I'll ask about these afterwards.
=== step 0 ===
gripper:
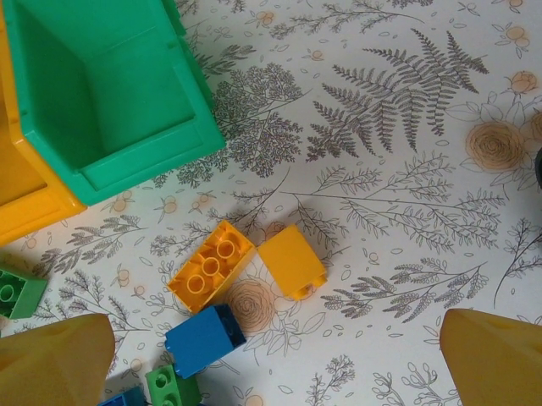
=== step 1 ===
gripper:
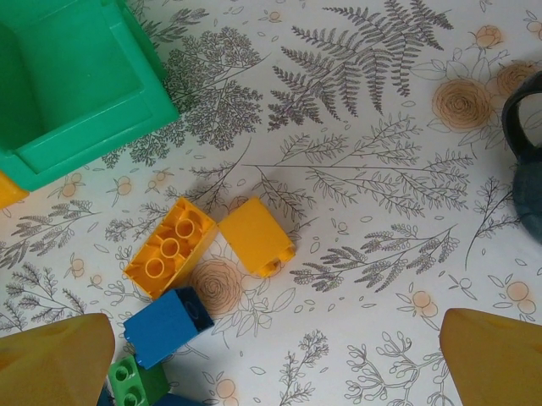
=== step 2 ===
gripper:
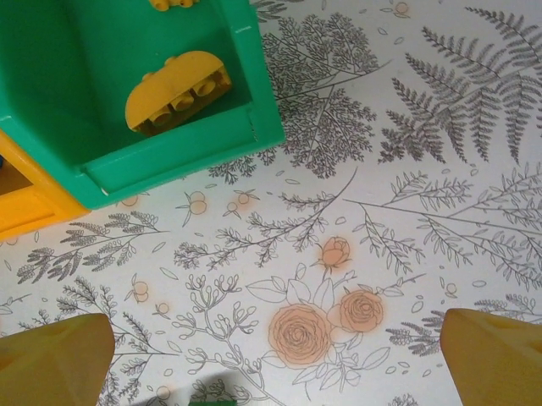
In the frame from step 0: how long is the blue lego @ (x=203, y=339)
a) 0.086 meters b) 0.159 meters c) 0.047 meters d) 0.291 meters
c)
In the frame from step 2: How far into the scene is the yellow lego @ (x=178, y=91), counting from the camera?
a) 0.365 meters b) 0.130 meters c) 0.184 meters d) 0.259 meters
c)
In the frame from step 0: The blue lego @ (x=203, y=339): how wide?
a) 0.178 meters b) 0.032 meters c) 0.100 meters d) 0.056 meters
b)
